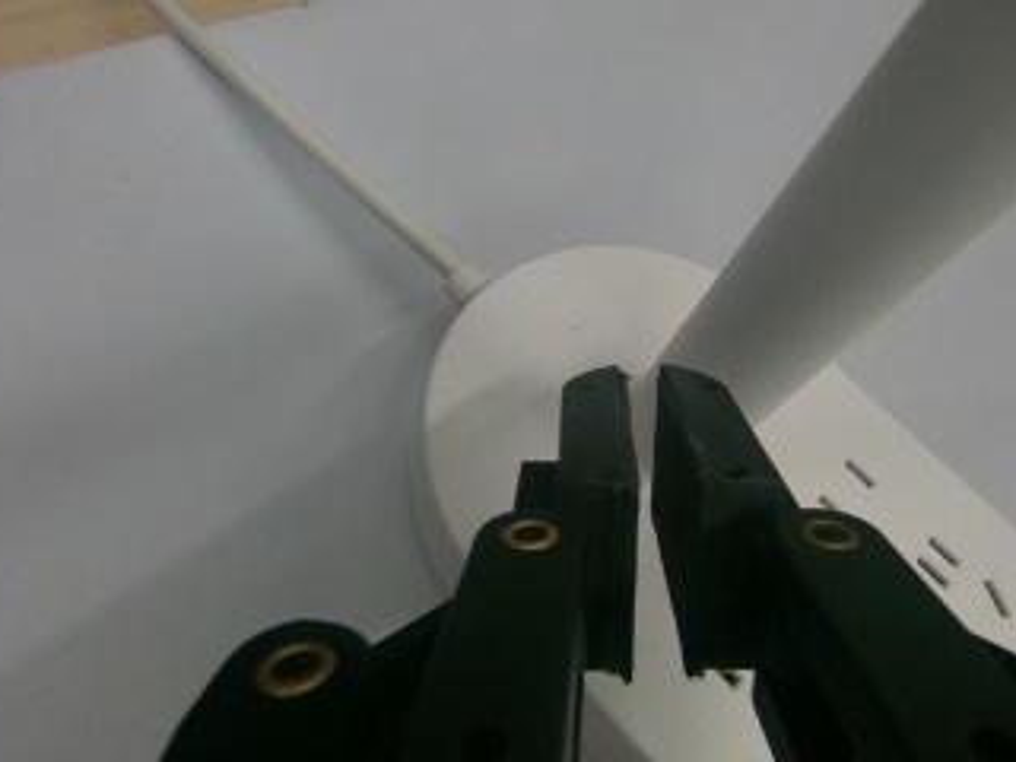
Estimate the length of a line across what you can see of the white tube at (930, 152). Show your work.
Physical size ≈ 2.0 cm
Endpoints: (868, 80), (989, 222)
Apparent size = √((989 − 868)² + (222 − 80)²) = 187 px
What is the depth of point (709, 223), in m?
0.225
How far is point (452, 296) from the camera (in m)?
0.165
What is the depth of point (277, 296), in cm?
16.7
